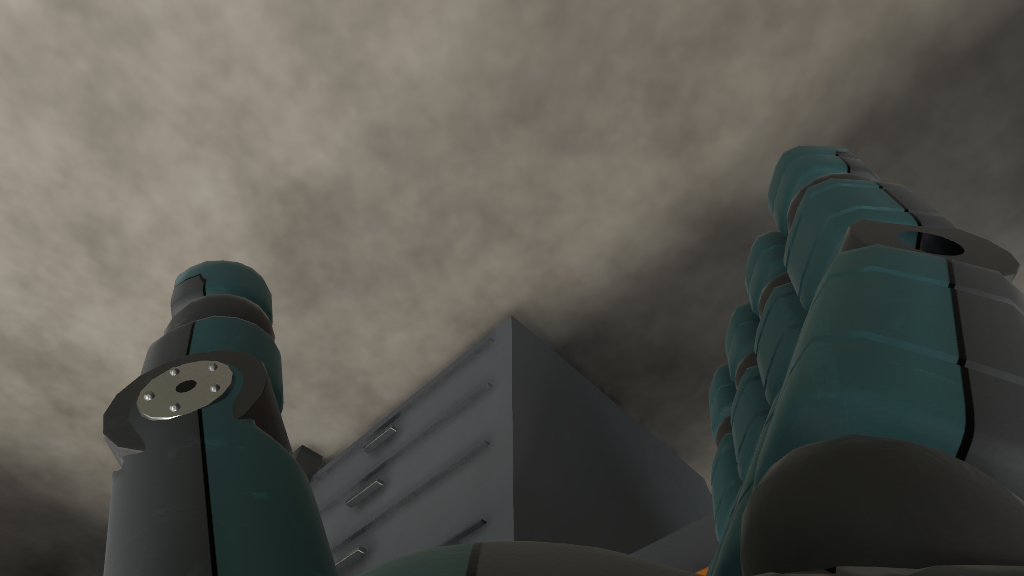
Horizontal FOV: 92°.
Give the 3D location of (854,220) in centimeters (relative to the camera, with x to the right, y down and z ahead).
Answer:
(6.8, -1.3, 9.8)

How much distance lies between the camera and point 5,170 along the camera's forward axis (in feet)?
3.657

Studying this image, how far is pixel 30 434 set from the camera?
1545mm

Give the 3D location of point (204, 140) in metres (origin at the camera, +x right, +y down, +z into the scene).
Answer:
(-0.673, -0.323, 1.083)

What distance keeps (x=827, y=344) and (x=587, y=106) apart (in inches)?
42.18

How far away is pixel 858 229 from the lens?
0.303ft

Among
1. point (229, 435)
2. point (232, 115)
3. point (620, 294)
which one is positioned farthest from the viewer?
point (620, 294)

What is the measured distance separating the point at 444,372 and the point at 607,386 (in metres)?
0.490

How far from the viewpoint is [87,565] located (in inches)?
75.37

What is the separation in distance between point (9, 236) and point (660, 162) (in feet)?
5.121

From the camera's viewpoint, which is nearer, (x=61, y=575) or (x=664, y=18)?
(x=664, y=18)

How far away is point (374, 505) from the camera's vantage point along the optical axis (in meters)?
1.110

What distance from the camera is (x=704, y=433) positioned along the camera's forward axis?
61.56 inches

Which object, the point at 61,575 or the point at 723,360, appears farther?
the point at 61,575

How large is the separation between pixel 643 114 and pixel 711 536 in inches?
34.14

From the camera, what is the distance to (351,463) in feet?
4.483

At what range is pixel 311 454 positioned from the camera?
1.578m

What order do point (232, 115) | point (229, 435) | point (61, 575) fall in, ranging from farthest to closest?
point (61, 575) → point (232, 115) → point (229, 435)

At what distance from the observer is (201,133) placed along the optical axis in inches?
42.35

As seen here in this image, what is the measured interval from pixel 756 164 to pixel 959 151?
44.9 centimetres

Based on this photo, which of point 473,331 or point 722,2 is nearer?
point 722,2

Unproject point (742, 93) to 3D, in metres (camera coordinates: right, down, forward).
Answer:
(0.485, -0.409, 1.041)

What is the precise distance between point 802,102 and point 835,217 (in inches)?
45.68
